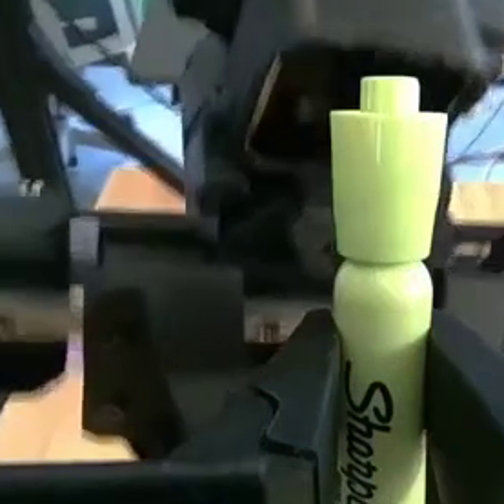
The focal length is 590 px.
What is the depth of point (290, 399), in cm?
7.0
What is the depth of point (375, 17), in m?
0.12
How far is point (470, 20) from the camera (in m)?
0.12
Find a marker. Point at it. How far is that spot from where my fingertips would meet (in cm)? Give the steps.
Where the fingertips would meet: pixel (385, 334), depth ≈ 10.9 cm
Marker: pixel (375, 359), depth ≈ 9.2 cm
Forward = object depth - fingertip depth = 9.2 - 10.9 = -1.7 cm
Right of the fingertips ≈ -0.3 cm
Down from the fingertips ≈ 0.1 cm
Distance = sqrt(forward^2 + right^2 + down^2) = sqrt((-1.7)^2 + (-0.3)^2 + 0.1^2) = 1.7 cm
